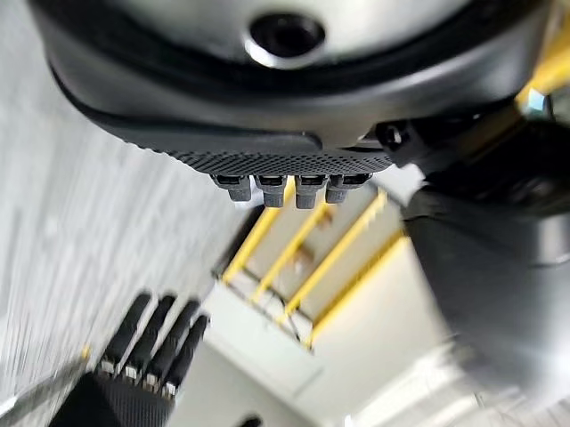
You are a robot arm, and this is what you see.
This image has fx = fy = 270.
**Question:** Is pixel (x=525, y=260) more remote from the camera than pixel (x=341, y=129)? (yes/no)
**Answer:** Yes.

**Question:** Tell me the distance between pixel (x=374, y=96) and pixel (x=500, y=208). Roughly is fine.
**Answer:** ~68 mm.

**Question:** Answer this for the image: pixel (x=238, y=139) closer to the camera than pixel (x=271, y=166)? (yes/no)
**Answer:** Yes.

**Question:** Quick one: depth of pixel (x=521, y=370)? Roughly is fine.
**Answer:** ~121 mm.

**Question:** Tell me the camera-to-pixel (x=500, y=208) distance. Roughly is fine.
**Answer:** ~88 mm.

